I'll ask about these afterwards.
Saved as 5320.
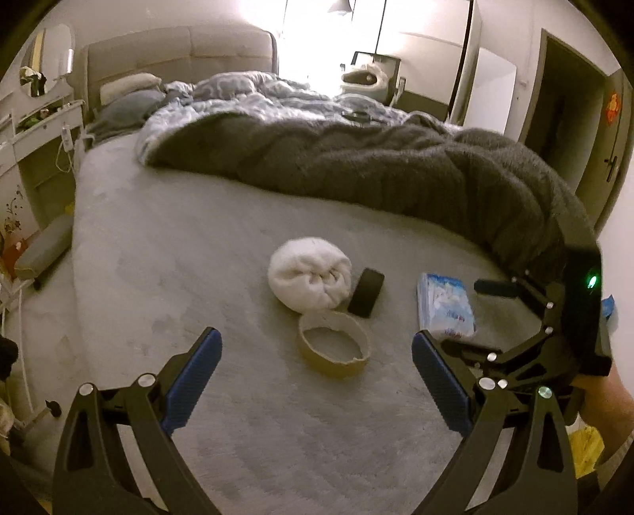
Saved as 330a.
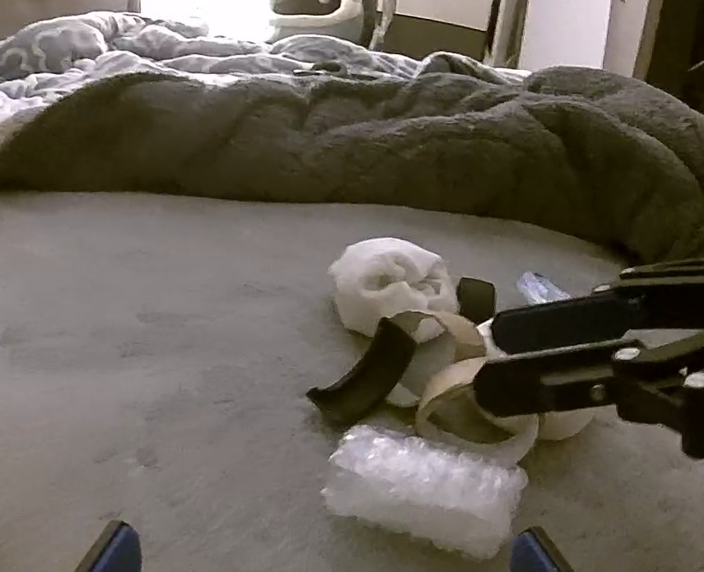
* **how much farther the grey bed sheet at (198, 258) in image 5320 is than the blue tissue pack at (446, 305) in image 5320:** 4cm
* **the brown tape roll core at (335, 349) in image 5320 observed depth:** 18cm
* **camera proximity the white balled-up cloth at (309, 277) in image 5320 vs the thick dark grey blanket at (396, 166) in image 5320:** the white balled-up cloth
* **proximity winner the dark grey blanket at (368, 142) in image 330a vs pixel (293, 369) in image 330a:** pixel (293, 369) in image 330a
